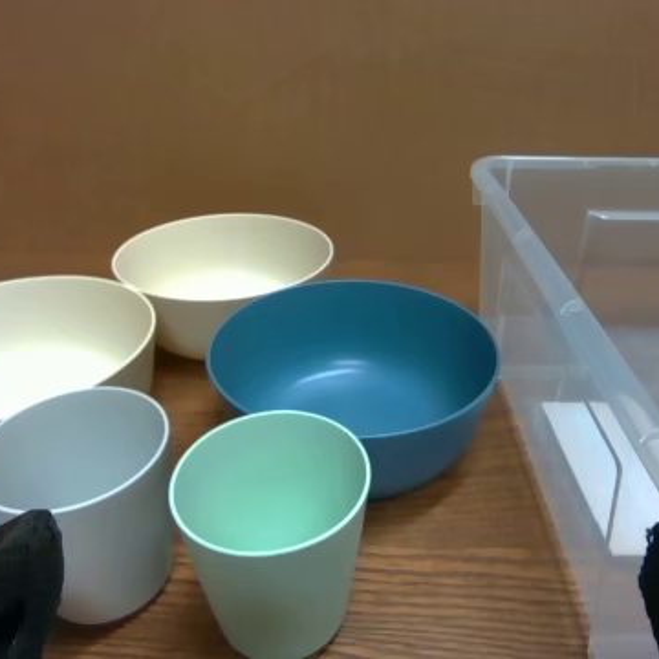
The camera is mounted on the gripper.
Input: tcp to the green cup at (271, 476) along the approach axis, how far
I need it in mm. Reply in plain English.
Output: The along-axis distance from the fingertips to the green cup at (271, 476) works out to 146 millimetres.
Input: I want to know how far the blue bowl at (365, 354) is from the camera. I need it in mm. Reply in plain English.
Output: In this image, the depth of the blue bowl at (365, 354) is roughly 431 millimetres.
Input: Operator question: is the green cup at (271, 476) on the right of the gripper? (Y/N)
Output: N.
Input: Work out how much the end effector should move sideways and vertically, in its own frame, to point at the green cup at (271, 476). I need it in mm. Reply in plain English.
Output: Aligning the claw with the green cup at (271, 476) in the gripper's frame takes 40 millimetres to the left and 108 millimetres down.
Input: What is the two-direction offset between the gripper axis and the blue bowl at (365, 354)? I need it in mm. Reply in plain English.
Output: The in-plane displacement from the gripper axis to the blue bowl at (365, 354) amounts to 4 millimetres to the right and 132 millimetres down.
